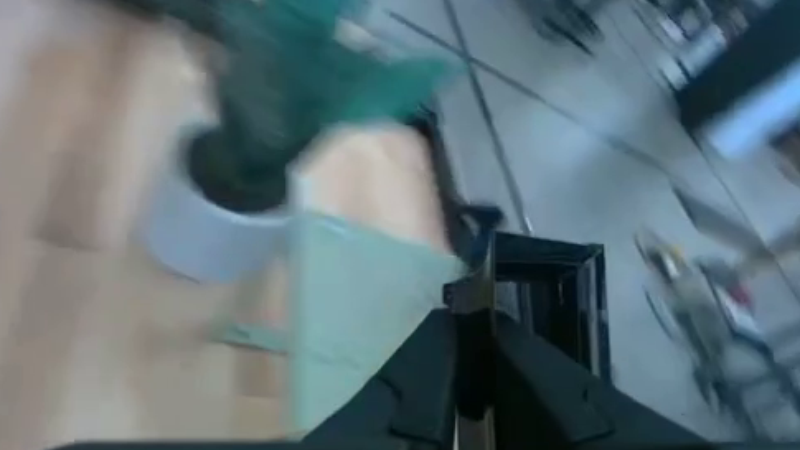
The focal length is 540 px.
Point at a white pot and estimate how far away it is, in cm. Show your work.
Position in the image: (213, 244)
Edge pixels: (159, 188), (273, 255)
Span in pixels = √((273 - 159)² + (255 - 188)²) = 132 px
Real span ≈ 8.6 cm
Depth = focal length × real span / span in pixels = 540 × 8.6 / 132 = 35.2 cm
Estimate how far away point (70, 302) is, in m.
0.318
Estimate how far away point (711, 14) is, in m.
4.095
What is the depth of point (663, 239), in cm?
320.6
